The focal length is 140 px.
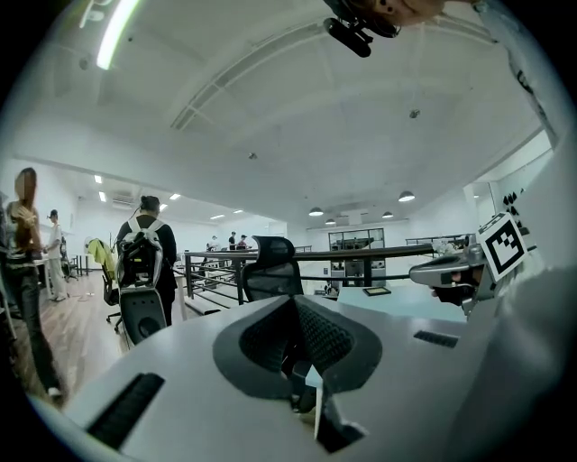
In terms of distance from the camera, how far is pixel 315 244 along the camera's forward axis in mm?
6369

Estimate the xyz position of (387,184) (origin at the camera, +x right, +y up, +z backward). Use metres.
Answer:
(3.373, 1.552, -3.949)

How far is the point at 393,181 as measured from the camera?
12.293 ft

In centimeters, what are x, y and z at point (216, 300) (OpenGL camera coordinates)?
(-119.8, -118.8, -196.0)

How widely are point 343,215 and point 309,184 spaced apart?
240.7 centimetres

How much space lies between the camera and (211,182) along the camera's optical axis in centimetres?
242.0

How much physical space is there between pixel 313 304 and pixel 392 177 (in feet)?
16.617

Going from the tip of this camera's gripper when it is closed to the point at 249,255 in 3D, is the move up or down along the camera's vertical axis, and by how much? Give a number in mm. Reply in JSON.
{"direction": "down", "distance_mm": 225}

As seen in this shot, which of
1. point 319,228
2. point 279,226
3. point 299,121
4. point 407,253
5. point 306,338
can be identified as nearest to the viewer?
point 306,338

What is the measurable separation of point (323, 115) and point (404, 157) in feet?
8.177

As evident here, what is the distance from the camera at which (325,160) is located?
3.243m

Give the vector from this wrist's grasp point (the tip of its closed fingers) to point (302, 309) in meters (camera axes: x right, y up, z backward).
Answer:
(0.002, -0.004, 0.021)

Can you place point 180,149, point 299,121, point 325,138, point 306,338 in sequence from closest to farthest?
point 306,338
point 180,149
point 299,121
point 325,138

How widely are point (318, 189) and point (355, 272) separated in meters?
4.734

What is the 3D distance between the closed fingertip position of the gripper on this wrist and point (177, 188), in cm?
276.7

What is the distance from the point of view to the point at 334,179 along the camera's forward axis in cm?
400.0

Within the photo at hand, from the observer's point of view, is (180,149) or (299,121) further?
(299,121)

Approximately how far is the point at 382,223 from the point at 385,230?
34.1cm

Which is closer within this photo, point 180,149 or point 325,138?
point 180,149

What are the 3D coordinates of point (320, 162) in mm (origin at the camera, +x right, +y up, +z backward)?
(836, 1767, -3333)

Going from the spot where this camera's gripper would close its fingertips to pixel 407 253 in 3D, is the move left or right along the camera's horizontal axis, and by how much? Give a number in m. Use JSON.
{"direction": "right", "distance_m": 0.865}

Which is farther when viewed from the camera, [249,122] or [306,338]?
[249,122]

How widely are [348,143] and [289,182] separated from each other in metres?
1.974

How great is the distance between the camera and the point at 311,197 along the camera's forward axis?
16.339 feet

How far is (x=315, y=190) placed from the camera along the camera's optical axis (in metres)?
4.598

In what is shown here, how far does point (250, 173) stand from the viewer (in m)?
3.036

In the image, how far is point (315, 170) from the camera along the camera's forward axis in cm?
363.7
